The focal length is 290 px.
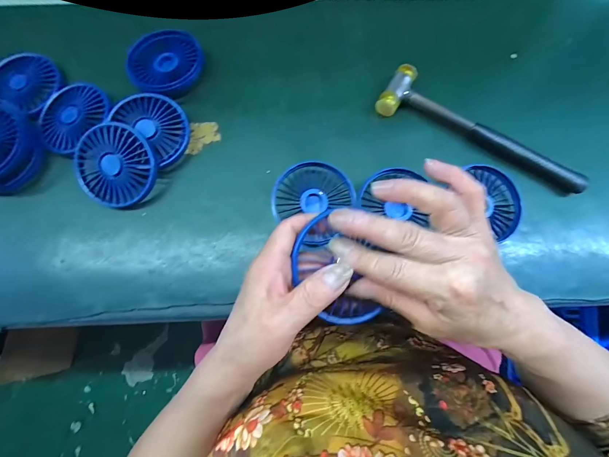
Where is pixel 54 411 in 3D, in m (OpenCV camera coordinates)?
(-0.764, 0.560, 0.890)

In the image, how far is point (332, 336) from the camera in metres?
0.341

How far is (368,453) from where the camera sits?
17.5 centimetres

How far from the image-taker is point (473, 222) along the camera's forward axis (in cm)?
19.1

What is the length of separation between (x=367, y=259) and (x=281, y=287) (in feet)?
0.201

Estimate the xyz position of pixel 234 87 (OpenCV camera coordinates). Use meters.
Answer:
(-0.086, -0.174, 0.361)

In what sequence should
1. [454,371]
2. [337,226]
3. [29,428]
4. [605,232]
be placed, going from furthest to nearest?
[29,428] → [605,232] → [454,371] → [337,226]

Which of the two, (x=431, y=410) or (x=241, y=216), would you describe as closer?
(x=431, y=410)

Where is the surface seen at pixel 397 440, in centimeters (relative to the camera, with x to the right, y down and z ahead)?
(5.8, 13.2, 18.2)

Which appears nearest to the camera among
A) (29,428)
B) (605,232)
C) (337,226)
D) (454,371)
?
(337,226)

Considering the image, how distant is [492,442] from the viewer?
0.179 metres

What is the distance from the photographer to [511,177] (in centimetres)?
31.7

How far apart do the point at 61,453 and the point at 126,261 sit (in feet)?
3.207

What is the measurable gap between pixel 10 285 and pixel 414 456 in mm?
415

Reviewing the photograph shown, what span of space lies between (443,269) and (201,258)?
241 mm

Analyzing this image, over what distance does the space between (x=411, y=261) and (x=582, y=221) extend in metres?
0.278

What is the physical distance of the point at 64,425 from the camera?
876mm

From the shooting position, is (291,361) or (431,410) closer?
(431,410)

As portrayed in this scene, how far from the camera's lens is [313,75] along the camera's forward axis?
0.368 metres

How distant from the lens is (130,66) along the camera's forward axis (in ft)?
1.114

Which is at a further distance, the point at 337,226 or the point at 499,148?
the point at 499,148

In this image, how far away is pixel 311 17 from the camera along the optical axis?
0.375 m

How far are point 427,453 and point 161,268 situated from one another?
0.283m
